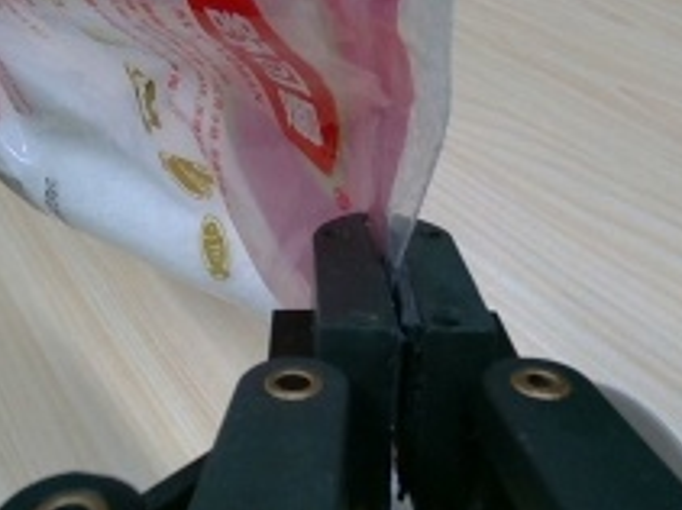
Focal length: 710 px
Am I right that pixel (534, 443) is closer to the camera than pixel (564, 127), or not?
Yes
What is the true 3D distance from pixel (460, 185) to pixel (269, 388) (m)? Leave out the unit.
0.295
Of pixel (344, 363) and pixel (460, 185), which lies nearer to the camera?
pixel (344, 363)
how far apart pixel (425, 466) and pixel (344, 363)
Measure in m. Leave out the unit.
0.015
Is the separation between pixel (269, 388) and the camera under 0.2 m?
Yes
What distance separates pixel (425, 466) from the camera (m)? Leave out the unit.
0.081
What's the camera's distance to pixel (599, 20) (m)? Leave out the unit.
0.433
